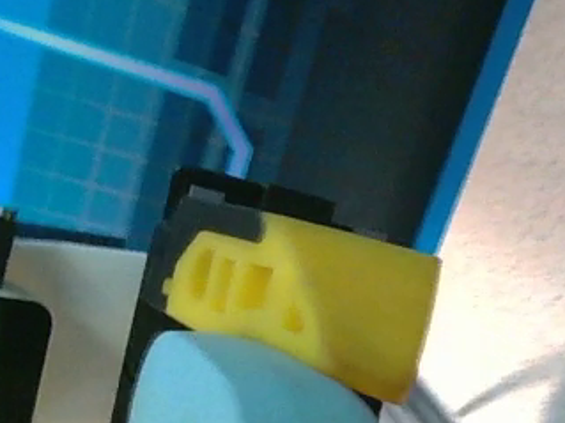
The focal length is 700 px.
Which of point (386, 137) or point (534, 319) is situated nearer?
point (534, 319)

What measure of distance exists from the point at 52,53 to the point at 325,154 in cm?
27.2

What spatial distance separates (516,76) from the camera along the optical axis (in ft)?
2.137

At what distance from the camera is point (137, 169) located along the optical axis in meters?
0.699

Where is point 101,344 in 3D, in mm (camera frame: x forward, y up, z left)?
(179, -34, 46)

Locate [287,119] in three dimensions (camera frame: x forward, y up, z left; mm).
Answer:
(716, 91, -7)

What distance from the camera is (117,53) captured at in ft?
2.209

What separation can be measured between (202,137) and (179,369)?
0.612 meters

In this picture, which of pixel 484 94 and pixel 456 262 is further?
pixel 484 94

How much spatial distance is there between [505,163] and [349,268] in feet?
1.801

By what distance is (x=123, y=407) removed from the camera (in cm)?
16.7

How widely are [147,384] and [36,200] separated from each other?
614mm

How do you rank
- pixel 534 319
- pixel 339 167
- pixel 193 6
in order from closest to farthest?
pixel 534 319
pixel 193 6
pixel 339 167

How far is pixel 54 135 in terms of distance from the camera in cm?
67.8

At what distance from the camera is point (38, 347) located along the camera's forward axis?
0.523 feet

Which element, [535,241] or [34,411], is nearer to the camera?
[34,411]

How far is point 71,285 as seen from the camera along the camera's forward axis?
17.8 centimetres

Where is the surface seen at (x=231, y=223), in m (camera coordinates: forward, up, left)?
(0.133, -0.003, 0.009)

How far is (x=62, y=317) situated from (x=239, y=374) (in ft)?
0.326

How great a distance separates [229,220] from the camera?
5.28 inches

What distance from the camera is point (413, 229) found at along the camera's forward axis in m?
0.771

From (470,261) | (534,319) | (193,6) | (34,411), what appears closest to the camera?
(34,411)
